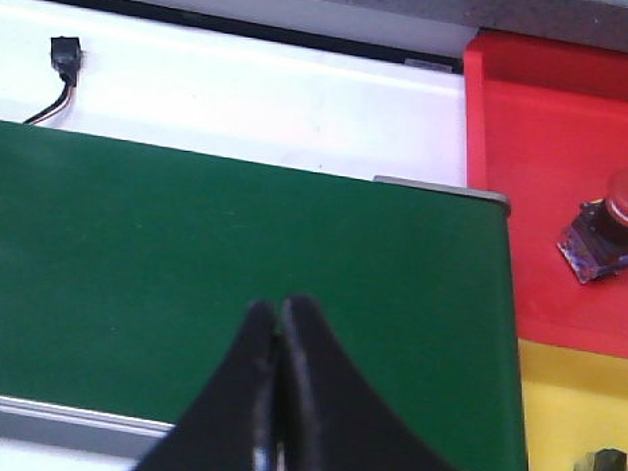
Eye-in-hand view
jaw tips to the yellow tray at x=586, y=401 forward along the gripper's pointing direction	211 mm.
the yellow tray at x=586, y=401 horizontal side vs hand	Right.
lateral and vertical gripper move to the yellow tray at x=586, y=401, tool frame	171 mm right, 184 mm down.
